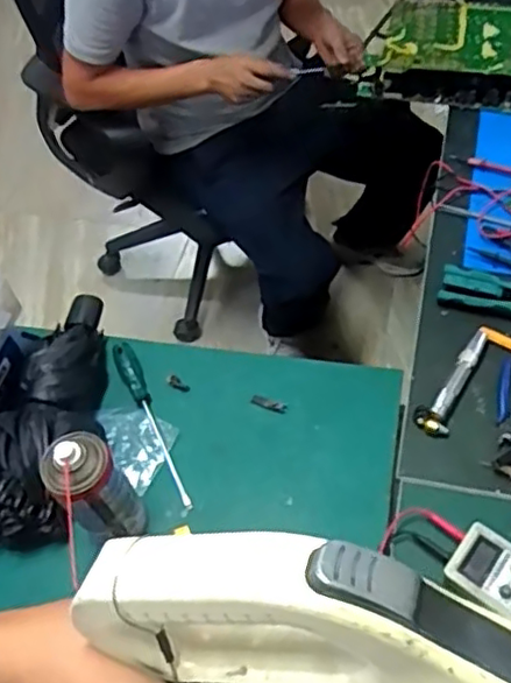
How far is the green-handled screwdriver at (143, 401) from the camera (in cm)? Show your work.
Opposite edges: (114, 344), (192, 504)
Physical span parallel to the image plane ≈ 21.9 cm
Span in pixels = √((192 − 114)² + (504 − 344)²) = 178 px
Focal length ≈ 710 px
Distance = focal length × physical span ÷ span in pixels = 710 × 21.9 ÷ 178 = 87.4 cm
